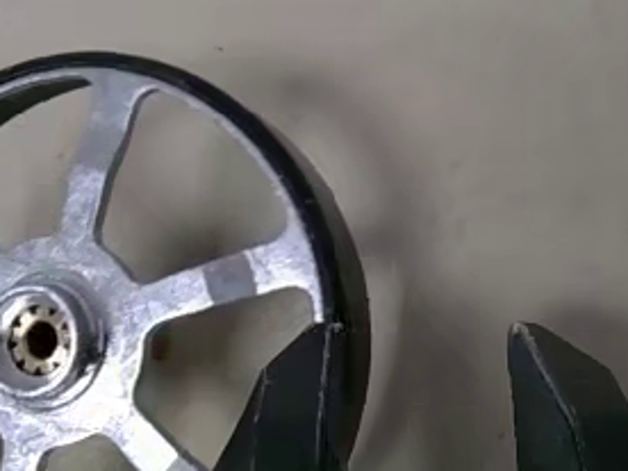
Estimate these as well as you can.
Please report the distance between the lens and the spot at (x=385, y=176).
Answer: Maybe 13.6 cm.
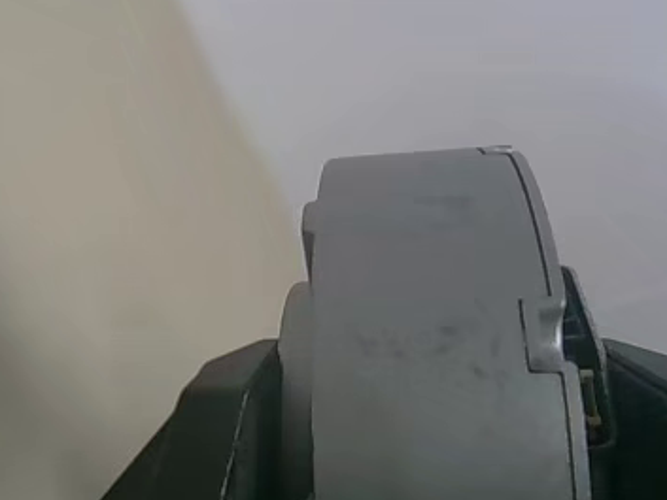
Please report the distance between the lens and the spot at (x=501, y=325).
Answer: Maybe 8.0 cm.
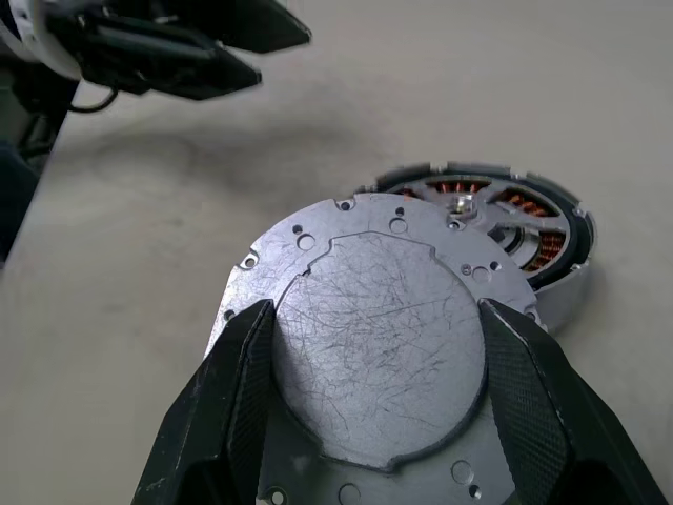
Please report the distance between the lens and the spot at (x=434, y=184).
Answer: Maybe 19.4 cm.
